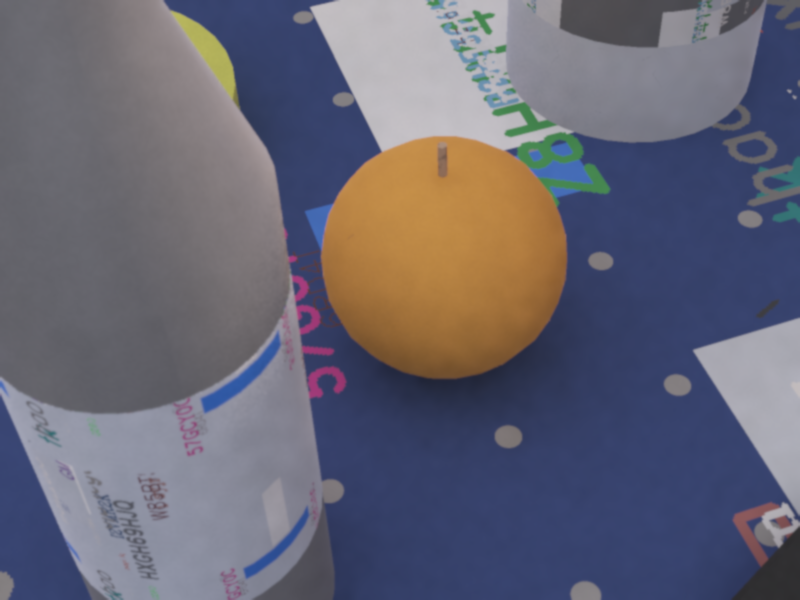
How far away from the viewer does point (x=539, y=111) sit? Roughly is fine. I'd estimate 45 cm.
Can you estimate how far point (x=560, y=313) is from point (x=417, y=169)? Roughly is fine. Roughly 8 cm.
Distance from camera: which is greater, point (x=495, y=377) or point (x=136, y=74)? That's point (x=495, y=377).
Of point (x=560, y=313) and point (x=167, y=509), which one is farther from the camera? Point (x=560, y=313) is further away.
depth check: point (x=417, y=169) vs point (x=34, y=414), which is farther Point (x=417, y=169) is more distant.
